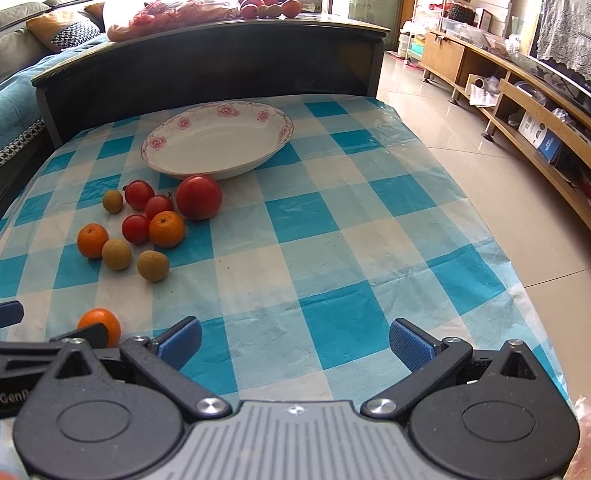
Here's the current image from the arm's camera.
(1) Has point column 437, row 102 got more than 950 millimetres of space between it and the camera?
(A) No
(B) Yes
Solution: (B)
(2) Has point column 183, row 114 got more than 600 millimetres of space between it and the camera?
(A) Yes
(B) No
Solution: (B)
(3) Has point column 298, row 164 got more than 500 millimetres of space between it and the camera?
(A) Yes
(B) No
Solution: (B)
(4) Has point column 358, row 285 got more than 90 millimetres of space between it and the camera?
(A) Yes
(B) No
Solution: (A)
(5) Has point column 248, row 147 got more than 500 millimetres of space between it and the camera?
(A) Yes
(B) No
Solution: (B)
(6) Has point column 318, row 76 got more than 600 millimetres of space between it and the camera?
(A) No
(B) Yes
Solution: (A)
